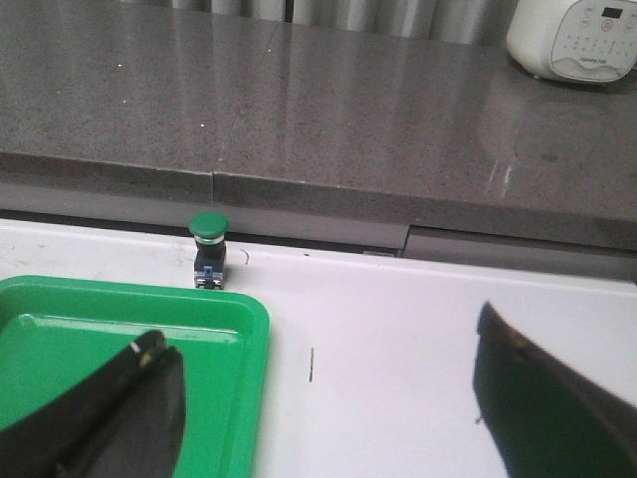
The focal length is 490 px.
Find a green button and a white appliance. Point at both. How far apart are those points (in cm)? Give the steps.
Green button: at (206, 224), depth ≈ 48.2 cm
White appliance: at (567, 40), depth ≈ 80.1 cm
Offset in the image plane ≈ 59.7 cm
Depth offset = 80.1 - 48.2 = 31.9 cm
Total distance = sqrt(offset in the image plane^2 + depth offset^2) = sqrt(59.7^2 + 31.9^2) = 67.7 cm
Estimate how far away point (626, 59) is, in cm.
81.7
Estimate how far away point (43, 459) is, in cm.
6.6
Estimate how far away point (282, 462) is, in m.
0.375
